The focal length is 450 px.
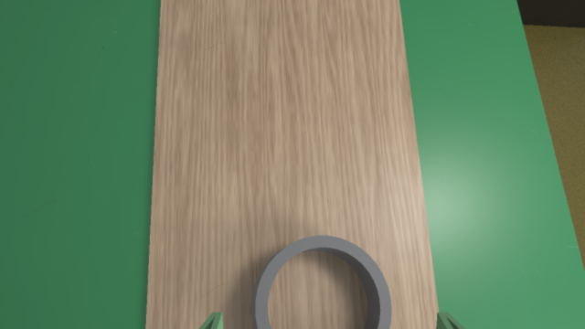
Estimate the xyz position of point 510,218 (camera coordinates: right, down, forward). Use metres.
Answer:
(0.179, 0.045, 0.368)

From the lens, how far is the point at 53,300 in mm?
284

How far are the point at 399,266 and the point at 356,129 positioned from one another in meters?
0.111

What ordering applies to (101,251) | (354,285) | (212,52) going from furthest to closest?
(212,52) → (354,285) → (101,251)

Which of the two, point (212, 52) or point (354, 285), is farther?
point (212, 52)

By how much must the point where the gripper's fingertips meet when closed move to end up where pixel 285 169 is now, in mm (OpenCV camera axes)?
(-18, -51, 185)

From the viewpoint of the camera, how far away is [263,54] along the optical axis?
36.2 cm

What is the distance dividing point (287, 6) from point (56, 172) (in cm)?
22.2

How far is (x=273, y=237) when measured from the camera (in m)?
0.321

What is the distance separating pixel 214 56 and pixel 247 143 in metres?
0.076

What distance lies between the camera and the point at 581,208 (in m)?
1.461

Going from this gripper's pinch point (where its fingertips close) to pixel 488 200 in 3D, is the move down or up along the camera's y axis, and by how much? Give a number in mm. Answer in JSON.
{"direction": "up", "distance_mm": 25}

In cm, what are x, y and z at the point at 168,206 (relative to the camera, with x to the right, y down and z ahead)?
(-8.7, 2.9, 31.3)

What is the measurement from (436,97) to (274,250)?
194 millimetres

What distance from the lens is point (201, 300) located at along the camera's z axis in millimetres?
300

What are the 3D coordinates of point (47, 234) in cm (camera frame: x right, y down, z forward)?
(-16.2, 4.6, 29.4)

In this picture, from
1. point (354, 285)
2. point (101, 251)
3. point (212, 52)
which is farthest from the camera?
point (212, 52)

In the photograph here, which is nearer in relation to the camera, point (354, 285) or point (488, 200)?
point (354, 285)

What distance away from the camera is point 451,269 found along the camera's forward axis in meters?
0.345

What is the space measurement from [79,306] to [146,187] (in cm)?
8.7

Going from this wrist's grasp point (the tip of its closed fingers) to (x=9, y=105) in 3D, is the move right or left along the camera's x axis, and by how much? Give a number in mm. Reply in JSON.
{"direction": "left", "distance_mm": 210}

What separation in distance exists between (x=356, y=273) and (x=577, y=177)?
1476mm

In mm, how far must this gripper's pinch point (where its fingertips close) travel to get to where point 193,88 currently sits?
237

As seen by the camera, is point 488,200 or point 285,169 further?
point 488,200

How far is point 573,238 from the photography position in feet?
1.229

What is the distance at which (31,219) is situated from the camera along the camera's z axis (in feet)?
0.967

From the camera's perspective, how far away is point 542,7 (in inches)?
60.42
